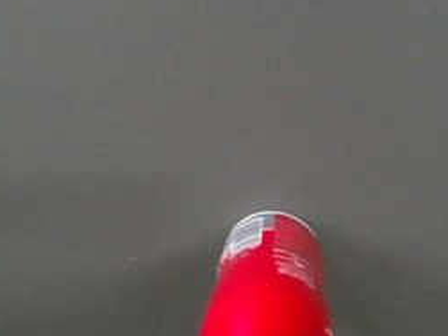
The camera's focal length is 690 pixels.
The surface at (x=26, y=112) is 0cm above the tabletop.
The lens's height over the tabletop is 34cm.
